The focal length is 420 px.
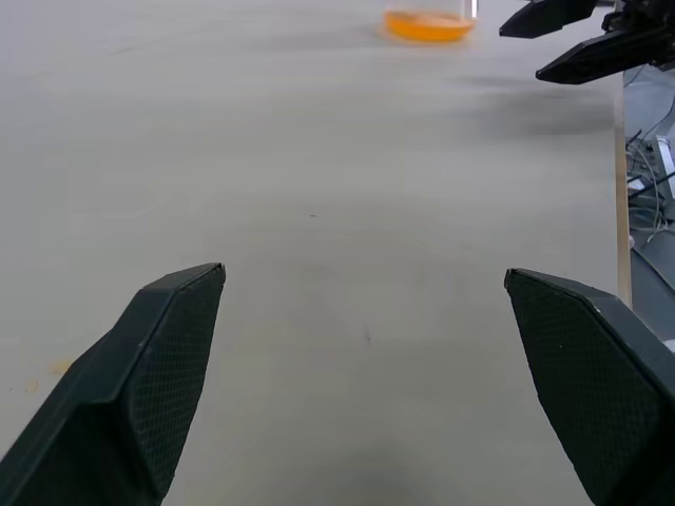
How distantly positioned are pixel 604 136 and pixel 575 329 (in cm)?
23.8

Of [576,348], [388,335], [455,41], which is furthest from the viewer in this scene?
[455,41]

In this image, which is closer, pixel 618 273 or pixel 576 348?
pixel 576 348

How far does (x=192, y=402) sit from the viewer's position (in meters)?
0.08

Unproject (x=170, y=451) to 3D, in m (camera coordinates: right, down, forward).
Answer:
(-0.027, 0.032, 0.068)

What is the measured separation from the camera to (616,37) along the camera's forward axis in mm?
246

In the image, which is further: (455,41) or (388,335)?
(455,41)

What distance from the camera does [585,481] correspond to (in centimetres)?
6.9

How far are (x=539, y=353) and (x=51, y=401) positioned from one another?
0.09 metres

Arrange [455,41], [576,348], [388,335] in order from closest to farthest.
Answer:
[576,348] < [388,335] < [455,41]

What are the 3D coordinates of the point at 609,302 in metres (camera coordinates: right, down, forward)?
(0.047, 0.008, 0.072)

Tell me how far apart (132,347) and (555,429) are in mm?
77

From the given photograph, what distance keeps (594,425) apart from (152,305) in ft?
0.25

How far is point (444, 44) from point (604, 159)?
19.9cm

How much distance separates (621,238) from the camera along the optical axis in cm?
19.4

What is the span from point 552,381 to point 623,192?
0.621 feet

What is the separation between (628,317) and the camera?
0.223 ft

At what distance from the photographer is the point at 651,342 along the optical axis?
0.06 meters

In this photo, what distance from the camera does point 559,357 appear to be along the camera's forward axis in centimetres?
7.8

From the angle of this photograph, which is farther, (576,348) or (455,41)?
(455,41)

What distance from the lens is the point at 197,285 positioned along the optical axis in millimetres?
82

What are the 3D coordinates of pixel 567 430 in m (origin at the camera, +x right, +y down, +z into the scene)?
(0.042, 0.032, 0.075)

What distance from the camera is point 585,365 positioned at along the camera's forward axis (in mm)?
70
